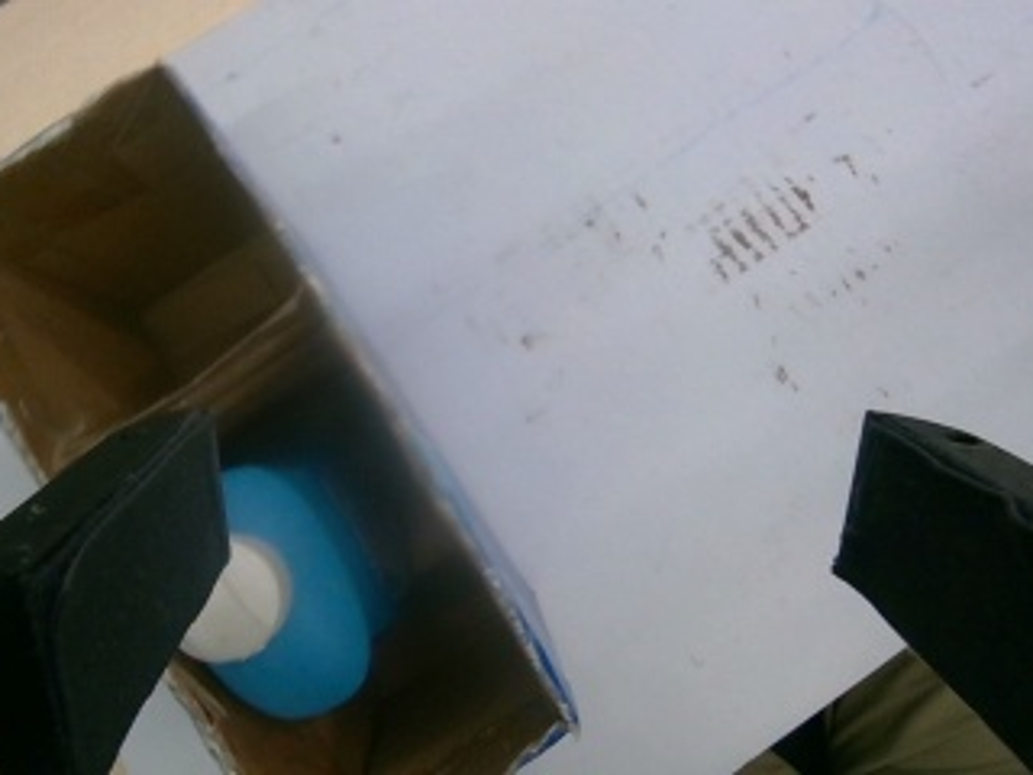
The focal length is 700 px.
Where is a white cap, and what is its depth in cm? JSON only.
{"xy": [240, 621], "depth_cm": 18.2}
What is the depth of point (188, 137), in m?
0.265
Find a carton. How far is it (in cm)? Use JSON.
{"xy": [127, 301], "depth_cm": 35.4}
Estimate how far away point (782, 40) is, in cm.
40.4
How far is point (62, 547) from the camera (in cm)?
6.2
